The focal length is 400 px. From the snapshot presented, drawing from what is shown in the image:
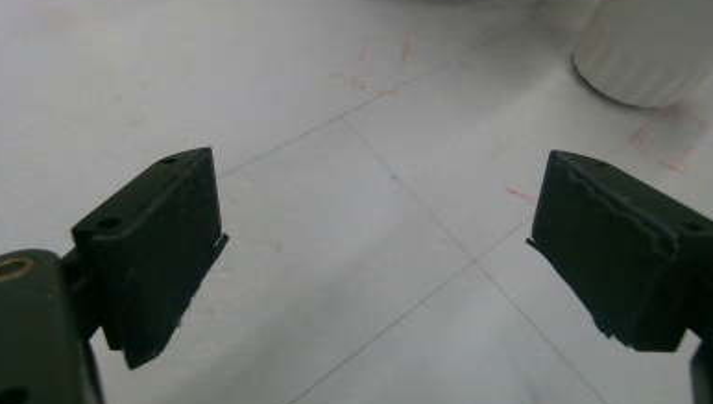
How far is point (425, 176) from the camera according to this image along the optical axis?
18.2 cm

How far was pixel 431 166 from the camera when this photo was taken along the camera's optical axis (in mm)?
185

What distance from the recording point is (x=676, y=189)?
189 mm

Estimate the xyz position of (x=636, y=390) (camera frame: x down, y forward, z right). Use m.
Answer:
(0.066, 0.140, 0.099)

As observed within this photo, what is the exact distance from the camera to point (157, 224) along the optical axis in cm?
7.3

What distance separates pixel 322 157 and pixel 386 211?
0.039m

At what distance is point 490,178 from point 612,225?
11.1 cm

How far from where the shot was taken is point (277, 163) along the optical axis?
17.9 centimetres

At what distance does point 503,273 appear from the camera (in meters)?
0.160

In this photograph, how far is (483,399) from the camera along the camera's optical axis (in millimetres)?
135

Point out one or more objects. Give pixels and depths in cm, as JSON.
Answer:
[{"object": "cup", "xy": [665, 43], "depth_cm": 17.9}]

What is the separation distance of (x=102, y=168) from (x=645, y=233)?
0.189 metres

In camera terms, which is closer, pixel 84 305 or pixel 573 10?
pixel 84 305

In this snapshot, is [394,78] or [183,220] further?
[394,78]

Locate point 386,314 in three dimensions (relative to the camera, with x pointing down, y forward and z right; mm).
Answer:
(42, 147, 11)

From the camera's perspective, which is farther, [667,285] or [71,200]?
[71,200]

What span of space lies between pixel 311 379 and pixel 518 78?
0.610 ft

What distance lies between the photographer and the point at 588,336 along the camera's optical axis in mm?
149
